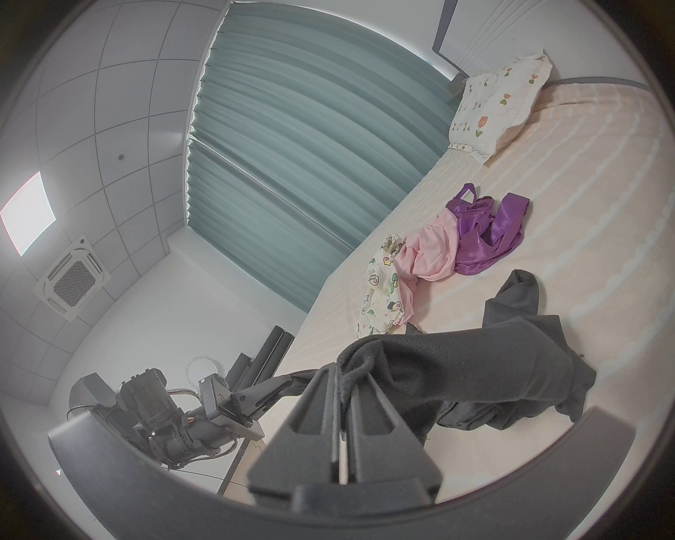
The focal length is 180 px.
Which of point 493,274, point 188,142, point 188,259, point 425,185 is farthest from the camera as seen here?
point 188,259

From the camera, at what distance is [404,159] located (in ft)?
4.13

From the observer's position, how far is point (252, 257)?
8.568 ft

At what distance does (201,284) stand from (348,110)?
10.362ft

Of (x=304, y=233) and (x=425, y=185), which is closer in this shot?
(x=425, y=185)

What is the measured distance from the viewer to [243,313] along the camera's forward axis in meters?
2.77

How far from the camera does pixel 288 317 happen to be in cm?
284.6

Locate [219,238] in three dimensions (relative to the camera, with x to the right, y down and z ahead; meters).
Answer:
(-1.884, -0.505, 2.590)

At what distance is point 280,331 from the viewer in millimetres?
2708

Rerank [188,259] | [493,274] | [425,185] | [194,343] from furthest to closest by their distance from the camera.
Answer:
[188,259] > [194,343] > [425,185] > [493,274]

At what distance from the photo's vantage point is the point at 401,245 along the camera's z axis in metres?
0.50

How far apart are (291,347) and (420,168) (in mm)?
1710

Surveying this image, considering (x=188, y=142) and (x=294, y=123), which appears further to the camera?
(x=188, y=142)

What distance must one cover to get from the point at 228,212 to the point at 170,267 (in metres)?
1.61

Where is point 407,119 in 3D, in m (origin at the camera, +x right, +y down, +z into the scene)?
(0.525, -1.123, 1.065)

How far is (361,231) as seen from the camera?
5.906 feet

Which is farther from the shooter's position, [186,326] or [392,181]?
[186,326]

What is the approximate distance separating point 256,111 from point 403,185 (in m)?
1.52

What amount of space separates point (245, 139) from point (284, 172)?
0.57 meters

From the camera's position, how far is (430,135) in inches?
42.70

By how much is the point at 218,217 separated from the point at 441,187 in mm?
2722

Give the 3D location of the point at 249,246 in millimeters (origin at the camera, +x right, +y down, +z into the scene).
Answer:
(-1275, -346, 2483)

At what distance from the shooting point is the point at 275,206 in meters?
1.92
